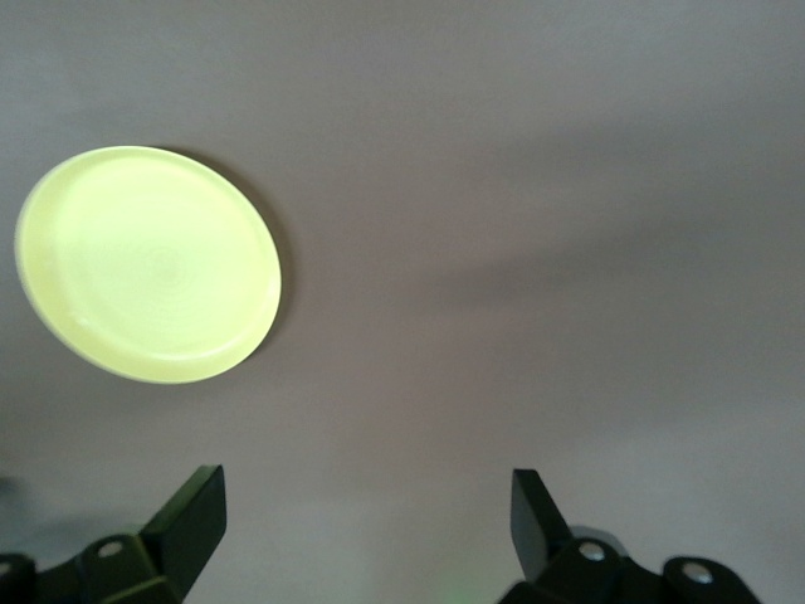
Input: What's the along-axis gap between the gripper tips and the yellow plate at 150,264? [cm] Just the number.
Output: 22
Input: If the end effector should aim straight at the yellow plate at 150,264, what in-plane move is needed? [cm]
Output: 18 to the left and 7 up
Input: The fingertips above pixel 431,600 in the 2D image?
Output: yes
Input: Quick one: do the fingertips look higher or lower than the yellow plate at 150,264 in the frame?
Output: lower
